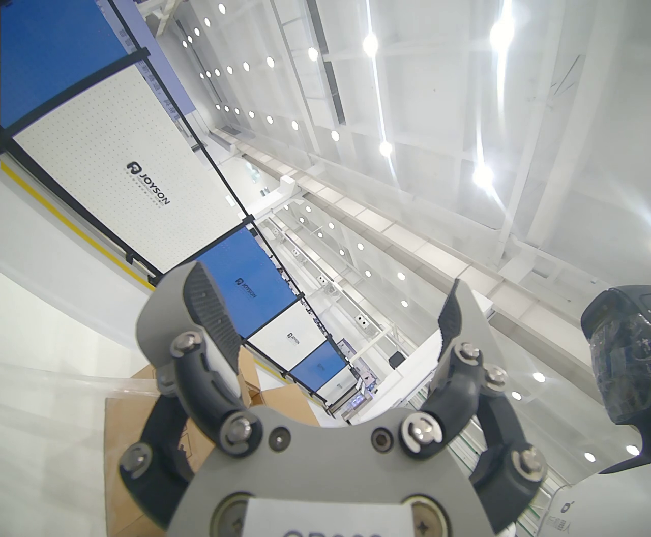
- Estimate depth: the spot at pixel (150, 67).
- ~5.2 feet
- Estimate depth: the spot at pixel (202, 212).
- ~7.5 feet
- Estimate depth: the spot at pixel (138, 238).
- ~6.8 feet
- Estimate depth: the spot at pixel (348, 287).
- ~28.1 feet
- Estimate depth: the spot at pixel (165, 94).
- ~5.7 feet
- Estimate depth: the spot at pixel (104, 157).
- ~5.5 feet
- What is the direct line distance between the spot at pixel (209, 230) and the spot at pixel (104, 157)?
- ~3.1 feet
